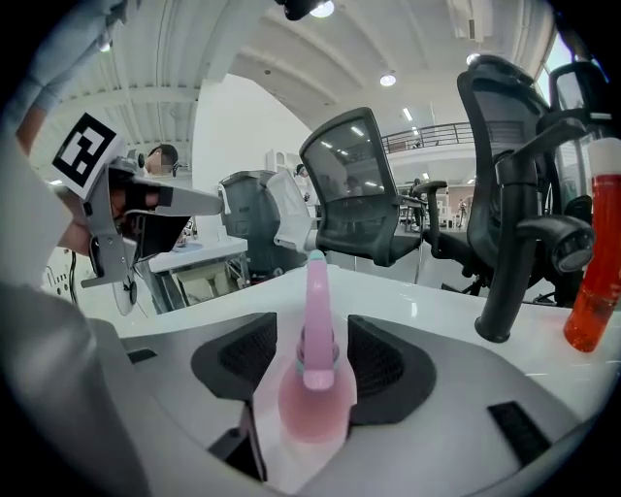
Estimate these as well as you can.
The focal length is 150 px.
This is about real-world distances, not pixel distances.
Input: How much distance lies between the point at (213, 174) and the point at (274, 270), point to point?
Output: 120.1 centimetres or so.
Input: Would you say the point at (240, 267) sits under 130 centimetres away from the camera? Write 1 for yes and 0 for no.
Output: 1
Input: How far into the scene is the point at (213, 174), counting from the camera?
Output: Looks like 129.9 centimetres.
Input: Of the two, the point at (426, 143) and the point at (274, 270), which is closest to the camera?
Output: The nearer one is the point at (274, 270).
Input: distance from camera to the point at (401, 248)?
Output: It's 56.8 centimetres away.
